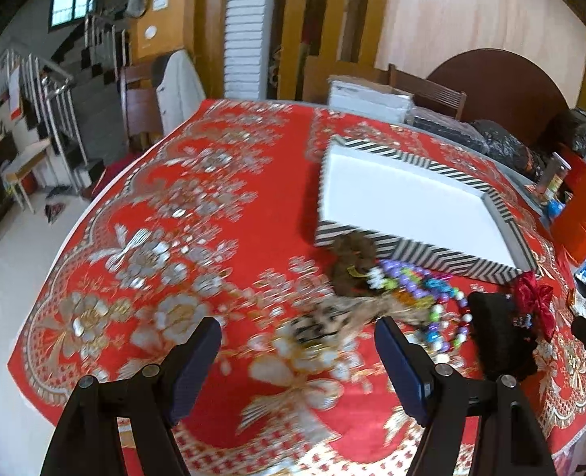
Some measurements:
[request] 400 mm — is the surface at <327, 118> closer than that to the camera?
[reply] no
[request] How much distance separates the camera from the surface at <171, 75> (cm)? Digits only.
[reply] 83.4
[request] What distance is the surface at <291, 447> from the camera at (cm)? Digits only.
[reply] 12.3
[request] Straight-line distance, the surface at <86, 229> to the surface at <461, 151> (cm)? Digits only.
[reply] 84.9
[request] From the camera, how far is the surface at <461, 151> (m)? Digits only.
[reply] 0.559
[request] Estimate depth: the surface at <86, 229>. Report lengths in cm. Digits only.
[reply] 24.5
